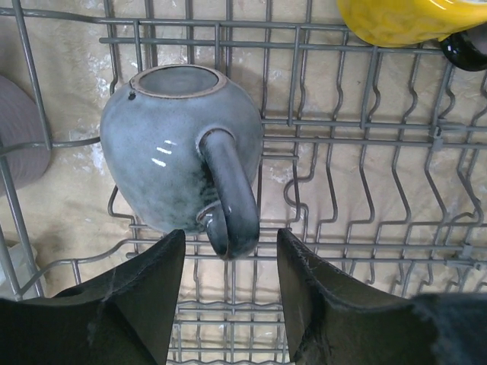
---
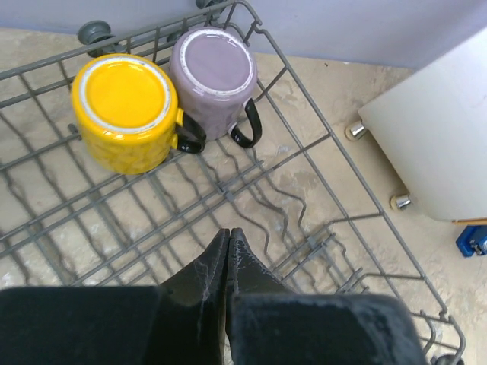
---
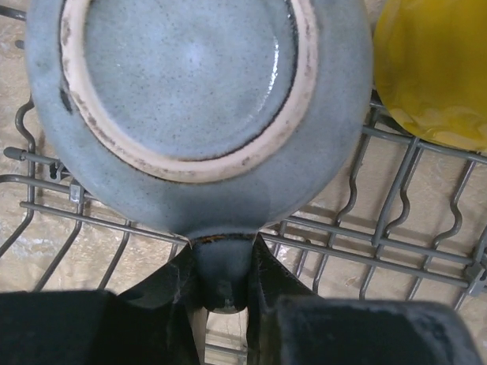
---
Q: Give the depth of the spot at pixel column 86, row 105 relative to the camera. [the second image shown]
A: Estimated at 22.5 cm.
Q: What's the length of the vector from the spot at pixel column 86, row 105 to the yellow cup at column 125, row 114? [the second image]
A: About 2.9 cm apart.
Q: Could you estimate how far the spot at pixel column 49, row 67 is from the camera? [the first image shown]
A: Roughly 22.9 cm from the viewpoint.
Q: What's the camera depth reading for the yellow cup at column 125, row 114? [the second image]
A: Estimated at 23.5 cm.
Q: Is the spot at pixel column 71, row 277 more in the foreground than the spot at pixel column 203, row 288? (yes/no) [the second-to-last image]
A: No
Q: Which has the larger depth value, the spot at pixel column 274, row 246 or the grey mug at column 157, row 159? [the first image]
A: Probably the spot at pixel column 274, row 246.
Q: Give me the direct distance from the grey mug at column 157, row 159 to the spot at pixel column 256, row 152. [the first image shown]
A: Around 5.6 cm, point to point.
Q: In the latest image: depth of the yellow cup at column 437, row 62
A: 9.4 cm or so.
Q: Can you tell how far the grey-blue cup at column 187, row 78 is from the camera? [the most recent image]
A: Approximately 7.0 cm.
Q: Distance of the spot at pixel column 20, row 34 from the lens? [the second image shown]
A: Maybe 30.5 cm.
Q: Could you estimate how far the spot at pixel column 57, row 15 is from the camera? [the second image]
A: 29.9 cm or so.
